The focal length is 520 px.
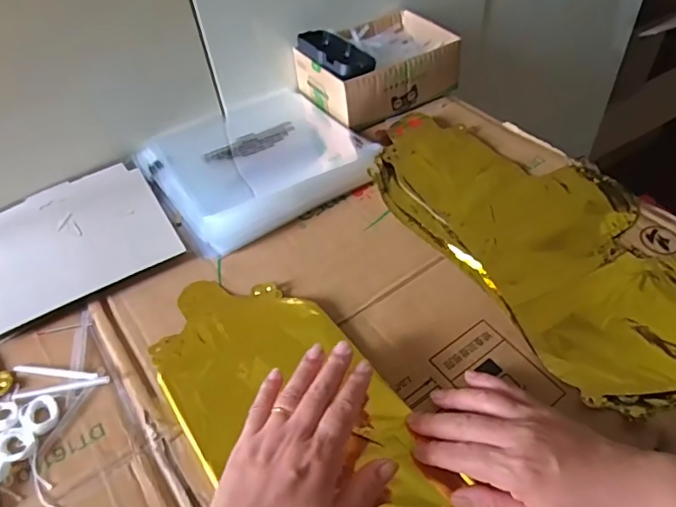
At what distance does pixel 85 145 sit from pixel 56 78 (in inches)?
3.43

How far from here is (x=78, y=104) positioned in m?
0.687

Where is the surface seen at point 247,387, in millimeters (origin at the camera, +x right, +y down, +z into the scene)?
(-72, 107, 416)

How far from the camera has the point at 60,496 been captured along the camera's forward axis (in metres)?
0.382

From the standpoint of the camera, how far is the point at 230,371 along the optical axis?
0.424m

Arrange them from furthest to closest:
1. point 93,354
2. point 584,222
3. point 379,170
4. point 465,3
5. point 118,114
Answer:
point 465,3 > point 118,114 > point 379,170 > point 584,222 > point 93,354

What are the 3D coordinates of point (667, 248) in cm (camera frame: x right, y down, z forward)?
(32.4, -0.5, 49.1)

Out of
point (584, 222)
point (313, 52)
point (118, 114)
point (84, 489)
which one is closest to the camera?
point (84, 489)

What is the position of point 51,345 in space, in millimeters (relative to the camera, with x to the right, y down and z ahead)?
(-255, 83, 476)

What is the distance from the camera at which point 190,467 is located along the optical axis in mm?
386

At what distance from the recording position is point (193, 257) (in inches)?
20.94

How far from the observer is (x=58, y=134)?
0.689 metres

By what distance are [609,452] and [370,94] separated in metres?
0.474

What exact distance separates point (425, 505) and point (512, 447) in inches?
3.25

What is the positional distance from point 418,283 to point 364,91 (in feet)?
0.900

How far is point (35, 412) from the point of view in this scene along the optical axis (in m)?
0.424

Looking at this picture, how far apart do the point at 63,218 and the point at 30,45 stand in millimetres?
232

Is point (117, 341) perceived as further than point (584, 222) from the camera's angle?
No

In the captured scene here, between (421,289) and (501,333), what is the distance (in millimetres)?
82

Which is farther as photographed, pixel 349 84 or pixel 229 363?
pixel 349 84

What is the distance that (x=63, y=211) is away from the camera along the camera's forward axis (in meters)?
0.578

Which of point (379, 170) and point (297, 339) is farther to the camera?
point (379, 170)

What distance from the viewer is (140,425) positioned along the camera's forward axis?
1.358ft
